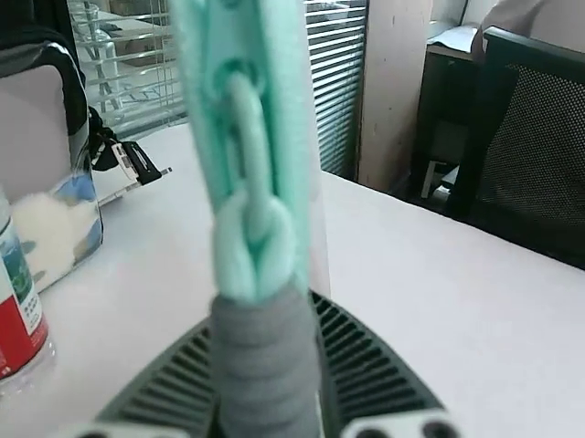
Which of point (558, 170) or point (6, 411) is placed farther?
point (558, 170)

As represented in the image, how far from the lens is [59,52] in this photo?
25.7 centimetres

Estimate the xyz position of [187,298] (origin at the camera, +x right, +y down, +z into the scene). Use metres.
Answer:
(-0.089, 0.067, 0.349)

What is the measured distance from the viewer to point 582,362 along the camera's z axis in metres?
0.337

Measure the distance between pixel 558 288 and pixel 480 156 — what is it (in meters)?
0.294

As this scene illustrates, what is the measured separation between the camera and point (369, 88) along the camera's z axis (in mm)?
1157

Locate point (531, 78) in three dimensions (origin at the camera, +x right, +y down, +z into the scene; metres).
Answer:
(0.302, -0.180, 0.525)

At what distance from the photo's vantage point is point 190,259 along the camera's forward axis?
0.391 m

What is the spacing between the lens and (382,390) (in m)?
0.089

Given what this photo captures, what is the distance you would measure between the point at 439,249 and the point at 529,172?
0.859ft

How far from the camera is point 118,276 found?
1.187 feet

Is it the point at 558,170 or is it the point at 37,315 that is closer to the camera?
the point at 37,315

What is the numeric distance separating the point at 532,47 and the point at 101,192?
1.697 ft

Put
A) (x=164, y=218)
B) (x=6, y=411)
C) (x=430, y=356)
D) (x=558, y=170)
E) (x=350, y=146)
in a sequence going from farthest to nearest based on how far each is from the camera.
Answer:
(x=350, y=146)
(x=558, y=170)
(x=164, y=218)
(x=430, y=356)
(x=6, y=411)

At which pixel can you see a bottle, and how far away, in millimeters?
(14,302), 233 millimeters

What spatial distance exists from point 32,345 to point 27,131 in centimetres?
13.3

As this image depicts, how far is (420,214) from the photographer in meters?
0.499

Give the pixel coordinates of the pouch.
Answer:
(248, 109)

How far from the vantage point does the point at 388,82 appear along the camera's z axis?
1.245 metres
